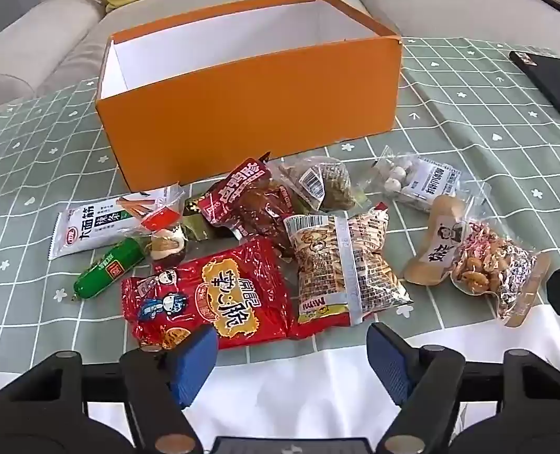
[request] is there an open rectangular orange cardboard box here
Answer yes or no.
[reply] yes
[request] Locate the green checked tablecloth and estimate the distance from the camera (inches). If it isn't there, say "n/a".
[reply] (525, 151), 15.0 inches
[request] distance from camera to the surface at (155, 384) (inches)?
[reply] 3.1
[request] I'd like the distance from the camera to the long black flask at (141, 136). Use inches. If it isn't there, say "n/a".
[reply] n/a
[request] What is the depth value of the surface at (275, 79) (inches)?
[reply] 12.7
